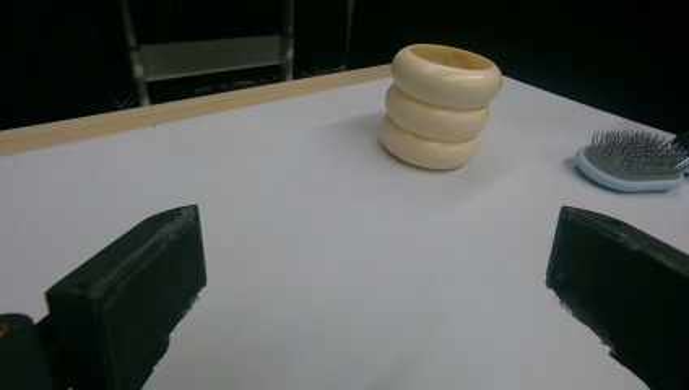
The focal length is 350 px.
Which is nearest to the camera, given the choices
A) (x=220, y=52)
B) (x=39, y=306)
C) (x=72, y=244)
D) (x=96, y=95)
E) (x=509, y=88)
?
(x=39, y=306)

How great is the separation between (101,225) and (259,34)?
1.710m

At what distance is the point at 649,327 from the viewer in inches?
2.54

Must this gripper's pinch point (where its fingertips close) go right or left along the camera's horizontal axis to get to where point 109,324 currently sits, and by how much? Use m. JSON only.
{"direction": "left", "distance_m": 0.047}

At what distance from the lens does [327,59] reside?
241.8 cm

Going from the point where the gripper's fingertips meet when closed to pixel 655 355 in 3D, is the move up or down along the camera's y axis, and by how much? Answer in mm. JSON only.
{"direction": "down", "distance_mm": 22}

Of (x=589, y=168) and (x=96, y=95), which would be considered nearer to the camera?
(x=589, y=168)

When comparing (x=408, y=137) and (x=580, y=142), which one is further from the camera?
(x=580, y=142)

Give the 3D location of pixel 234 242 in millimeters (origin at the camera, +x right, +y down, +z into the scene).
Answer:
(-76, 33, 243)

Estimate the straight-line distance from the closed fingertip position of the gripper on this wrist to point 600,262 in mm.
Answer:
60

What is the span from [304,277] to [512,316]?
0.135 m

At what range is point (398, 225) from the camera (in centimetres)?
27.9

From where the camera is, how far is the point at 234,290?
0.699 feet

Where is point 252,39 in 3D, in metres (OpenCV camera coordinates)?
(-0.445, -0.752, 1.698)

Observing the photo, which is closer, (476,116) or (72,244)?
(72,244)

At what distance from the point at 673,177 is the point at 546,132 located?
0.469 ft

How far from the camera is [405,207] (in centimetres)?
30.0

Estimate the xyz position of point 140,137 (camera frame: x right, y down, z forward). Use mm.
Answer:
(-195, -55, 335)

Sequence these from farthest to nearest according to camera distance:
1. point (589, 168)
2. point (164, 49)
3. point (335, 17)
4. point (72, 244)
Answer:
point (335, 17) → point (164, 49) → point (589, 168) → point (72, 244)

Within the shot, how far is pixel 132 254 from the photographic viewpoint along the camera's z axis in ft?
0.206

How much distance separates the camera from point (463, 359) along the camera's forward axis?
0.195 metres

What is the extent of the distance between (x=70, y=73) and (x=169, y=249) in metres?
1.464

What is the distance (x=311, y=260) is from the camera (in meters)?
0.239

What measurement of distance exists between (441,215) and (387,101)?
4.98 inches

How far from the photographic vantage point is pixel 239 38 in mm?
1655

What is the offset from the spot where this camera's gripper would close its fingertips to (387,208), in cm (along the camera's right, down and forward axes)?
(2.6, 0.4, 18.2)

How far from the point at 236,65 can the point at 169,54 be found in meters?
0.312
